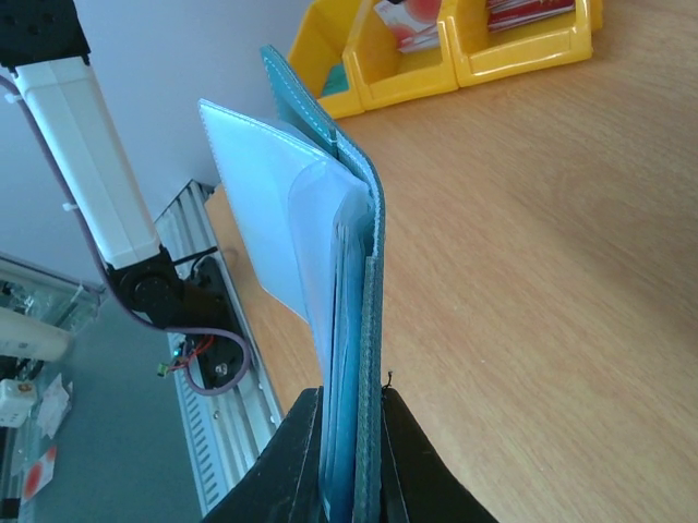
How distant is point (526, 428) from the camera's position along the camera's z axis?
0.981 feet

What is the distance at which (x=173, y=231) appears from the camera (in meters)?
0.736

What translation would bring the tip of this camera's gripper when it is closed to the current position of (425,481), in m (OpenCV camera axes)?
(0.010, -0.004, -0.038)

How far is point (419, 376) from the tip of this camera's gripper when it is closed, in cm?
28.2

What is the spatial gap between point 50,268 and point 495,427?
79.3cm

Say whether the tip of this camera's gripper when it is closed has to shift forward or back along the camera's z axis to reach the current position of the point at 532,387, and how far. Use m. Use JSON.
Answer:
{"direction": "forward", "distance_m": 0.212}

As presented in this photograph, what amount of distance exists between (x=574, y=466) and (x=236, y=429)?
0.329 metres

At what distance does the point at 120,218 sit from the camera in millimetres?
406

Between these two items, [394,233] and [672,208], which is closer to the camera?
[672,208]

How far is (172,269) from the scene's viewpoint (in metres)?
0.469

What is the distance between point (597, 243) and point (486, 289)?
89 millimetres

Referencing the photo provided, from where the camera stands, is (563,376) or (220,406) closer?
(563,376)

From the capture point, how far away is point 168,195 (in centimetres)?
77.4

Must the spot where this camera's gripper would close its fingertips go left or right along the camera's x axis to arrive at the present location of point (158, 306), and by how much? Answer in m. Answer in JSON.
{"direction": "left", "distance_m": 0.204}

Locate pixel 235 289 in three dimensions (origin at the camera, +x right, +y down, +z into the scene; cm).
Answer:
(-14.6, 4.1, 56.4)

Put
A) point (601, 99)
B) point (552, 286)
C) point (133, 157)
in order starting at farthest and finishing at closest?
point (133, 157) > point (601, 99) > point (552, 286)

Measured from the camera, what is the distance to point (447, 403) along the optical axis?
339 mm

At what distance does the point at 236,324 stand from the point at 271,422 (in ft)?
0.449

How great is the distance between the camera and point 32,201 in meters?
0.676

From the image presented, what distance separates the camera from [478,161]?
415mm

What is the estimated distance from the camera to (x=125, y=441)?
22.29 inches

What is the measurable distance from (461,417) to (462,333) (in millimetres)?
66

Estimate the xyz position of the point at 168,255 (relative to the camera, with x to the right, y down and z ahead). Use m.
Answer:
(-0.193, -0.003, 0.464)

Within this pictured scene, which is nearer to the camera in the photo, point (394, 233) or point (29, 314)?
point (394, 233)

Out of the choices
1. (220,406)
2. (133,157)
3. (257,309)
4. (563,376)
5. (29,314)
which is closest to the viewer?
(563,376)

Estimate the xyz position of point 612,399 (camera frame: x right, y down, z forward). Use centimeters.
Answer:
(17.3, 9.2, 27.6)

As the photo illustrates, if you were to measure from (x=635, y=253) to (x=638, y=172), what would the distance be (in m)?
0.067
